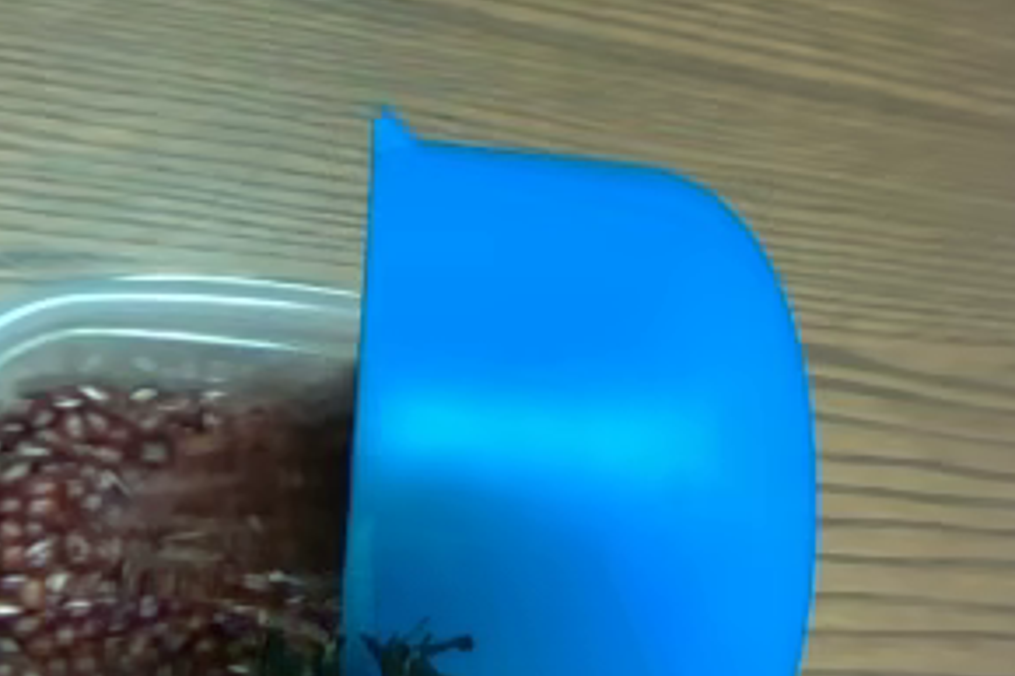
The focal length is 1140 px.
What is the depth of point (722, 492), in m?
0.100
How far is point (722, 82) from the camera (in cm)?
34.4
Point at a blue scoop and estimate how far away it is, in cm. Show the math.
Location: (586, 446)
Endpoints: (356, 471), (814, 499)
Size in the image = √((814 - 356)² + (499 - 471)²) = 459 px
Physical size ≈ 4.1 cm
Distance from the camera = focal length × physical size / size in the image = 1140 × 4.1 / 459 = 10.2 cm
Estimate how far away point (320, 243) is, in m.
0.303
